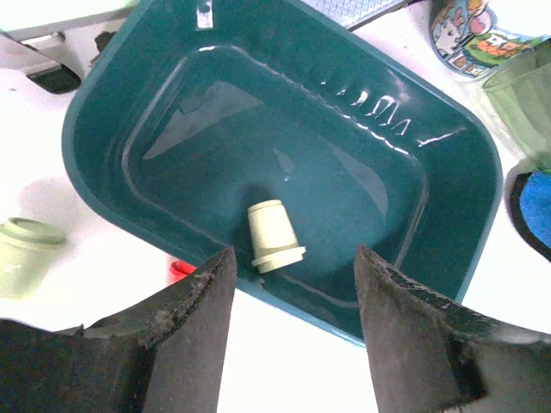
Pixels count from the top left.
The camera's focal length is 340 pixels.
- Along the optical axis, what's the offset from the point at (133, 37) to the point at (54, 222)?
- 0.038 meters
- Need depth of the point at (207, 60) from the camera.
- 0.244 meters
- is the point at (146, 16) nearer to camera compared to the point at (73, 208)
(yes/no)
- Yes
